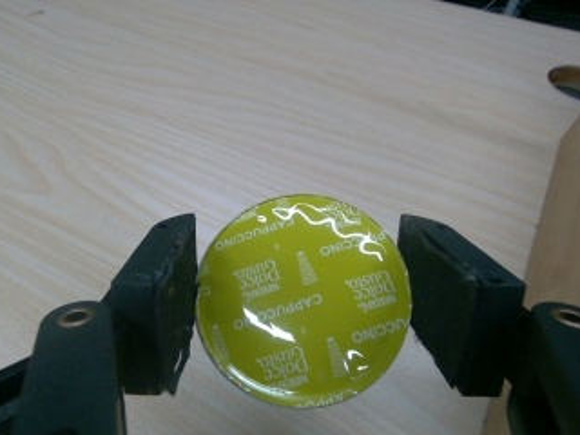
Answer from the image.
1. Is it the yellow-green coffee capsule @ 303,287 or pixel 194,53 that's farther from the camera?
pixel 194,53
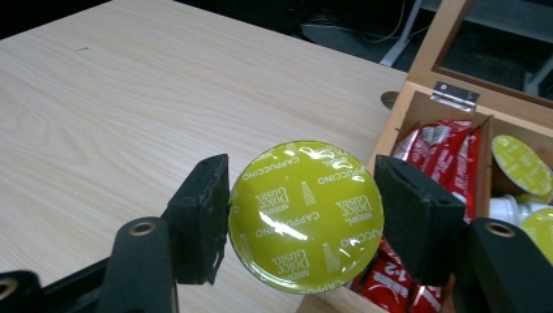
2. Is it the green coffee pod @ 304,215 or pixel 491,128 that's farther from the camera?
pixel 491,128
